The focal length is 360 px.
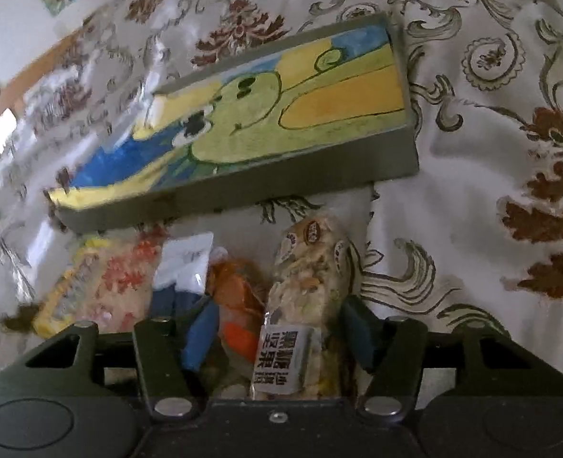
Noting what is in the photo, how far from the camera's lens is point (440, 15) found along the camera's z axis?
0.955 ft

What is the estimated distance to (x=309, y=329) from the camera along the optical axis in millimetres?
129

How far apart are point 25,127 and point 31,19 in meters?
0.855

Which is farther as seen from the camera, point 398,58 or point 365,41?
point 365,41

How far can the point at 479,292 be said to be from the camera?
150 mm

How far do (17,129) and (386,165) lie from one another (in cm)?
72.0

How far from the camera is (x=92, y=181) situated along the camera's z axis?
368 millimetres

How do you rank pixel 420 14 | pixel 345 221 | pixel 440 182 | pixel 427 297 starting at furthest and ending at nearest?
pixel 420 14, pixel 345 221, pixel 440 182, pixel 427 297

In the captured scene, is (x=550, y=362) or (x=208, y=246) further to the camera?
(x=208, y=246)

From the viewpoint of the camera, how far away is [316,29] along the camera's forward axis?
37.8 centimetres

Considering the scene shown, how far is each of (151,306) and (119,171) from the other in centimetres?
23.9

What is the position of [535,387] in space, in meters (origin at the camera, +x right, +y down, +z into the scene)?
(0.051, 0.032, 0.054)

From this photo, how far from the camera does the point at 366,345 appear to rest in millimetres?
101

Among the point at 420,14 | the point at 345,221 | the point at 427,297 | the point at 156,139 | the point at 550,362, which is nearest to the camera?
the point at 550,362

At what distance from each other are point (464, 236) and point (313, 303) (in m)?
0.094

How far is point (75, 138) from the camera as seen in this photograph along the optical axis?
49.4 centimetres

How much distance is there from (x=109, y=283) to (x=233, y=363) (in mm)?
125

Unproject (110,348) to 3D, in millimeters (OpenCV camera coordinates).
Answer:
(-45, 32, 83)

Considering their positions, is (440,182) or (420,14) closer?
(440,182)

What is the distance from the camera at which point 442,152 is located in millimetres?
210

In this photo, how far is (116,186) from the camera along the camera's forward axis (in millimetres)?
376

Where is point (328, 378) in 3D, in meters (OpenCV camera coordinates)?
(0.018, 0.057, 0.127)

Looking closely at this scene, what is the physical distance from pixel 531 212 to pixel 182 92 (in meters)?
0.453
